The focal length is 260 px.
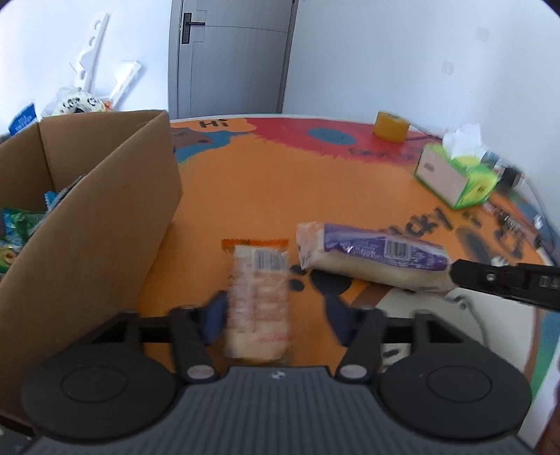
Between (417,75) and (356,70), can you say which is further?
(356,70)

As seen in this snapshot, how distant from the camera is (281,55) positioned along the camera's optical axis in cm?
159.4

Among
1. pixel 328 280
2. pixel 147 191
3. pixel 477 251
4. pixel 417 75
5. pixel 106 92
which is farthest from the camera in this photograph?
pixel 106 92

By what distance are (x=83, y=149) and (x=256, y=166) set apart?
20.5 cm

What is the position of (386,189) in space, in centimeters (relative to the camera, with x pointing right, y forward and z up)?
(14.5, 32.2, 6.0)

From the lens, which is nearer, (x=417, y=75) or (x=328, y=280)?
(x=328, y=280)

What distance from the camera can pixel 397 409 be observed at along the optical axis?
0.043 meters

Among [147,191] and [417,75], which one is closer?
[147,191]

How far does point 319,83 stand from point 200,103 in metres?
0.844

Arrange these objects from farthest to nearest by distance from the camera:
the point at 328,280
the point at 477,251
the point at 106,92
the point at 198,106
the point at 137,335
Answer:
the point at 198,106 → the point at 106,92 → the point at 477,251 → the point at 328,280 → the point at 137,335

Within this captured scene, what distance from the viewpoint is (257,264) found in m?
0.155

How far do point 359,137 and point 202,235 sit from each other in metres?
0.393

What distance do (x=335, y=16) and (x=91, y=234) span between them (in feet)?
5.199

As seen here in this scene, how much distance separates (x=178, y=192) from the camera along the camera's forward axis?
0.192m

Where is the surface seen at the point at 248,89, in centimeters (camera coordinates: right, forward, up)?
(-21.4, 169.8, 106.4)

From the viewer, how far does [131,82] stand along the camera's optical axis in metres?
1.300

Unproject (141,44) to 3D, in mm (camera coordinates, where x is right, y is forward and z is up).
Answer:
(-870, 1167, 1213)

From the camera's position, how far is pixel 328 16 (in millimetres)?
1094

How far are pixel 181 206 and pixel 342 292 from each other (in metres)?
0.167

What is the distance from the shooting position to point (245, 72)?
1.603m

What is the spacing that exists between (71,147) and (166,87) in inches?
65.46

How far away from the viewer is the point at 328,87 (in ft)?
4.222

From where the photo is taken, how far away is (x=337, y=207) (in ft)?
0.890
